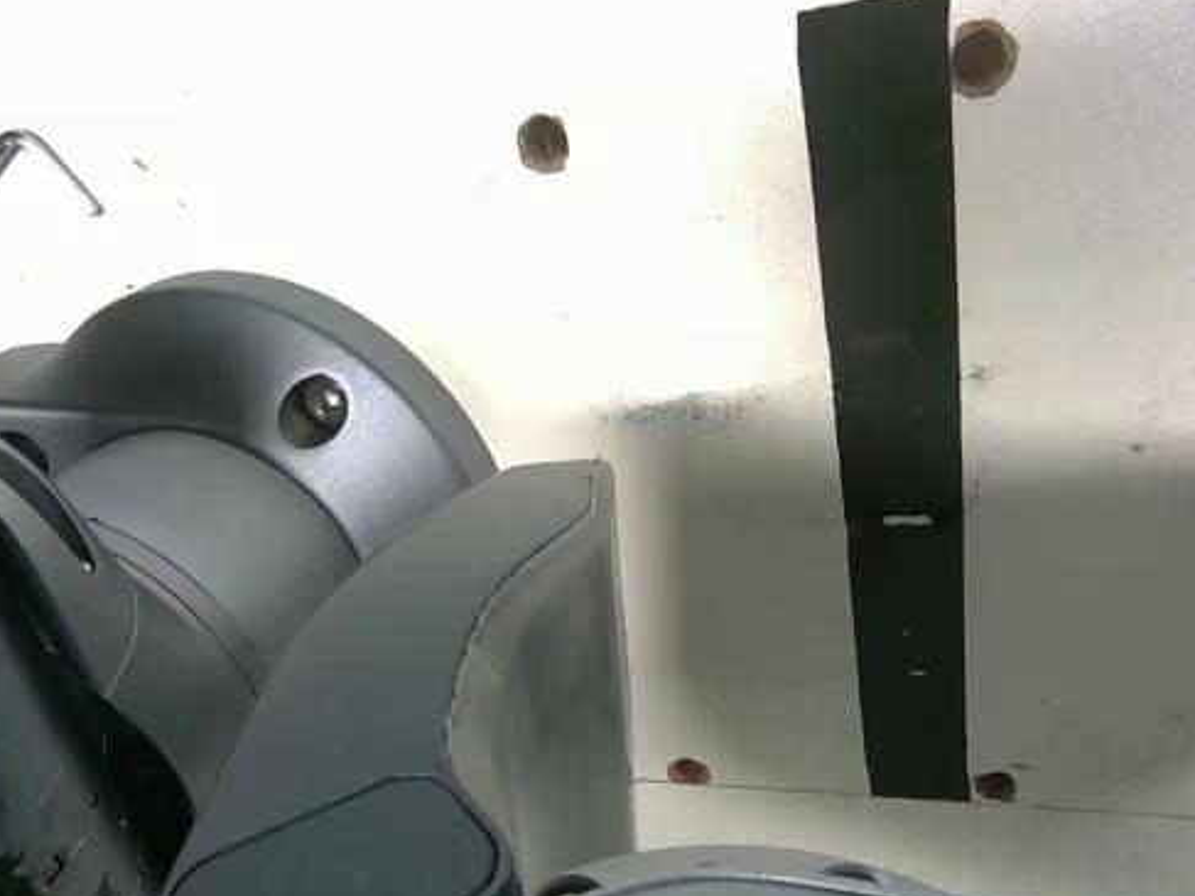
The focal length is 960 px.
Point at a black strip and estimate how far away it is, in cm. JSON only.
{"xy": [872, 55], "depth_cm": 13.1}
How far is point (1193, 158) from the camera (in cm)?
12.7
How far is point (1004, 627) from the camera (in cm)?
17.4
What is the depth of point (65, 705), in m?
0.118
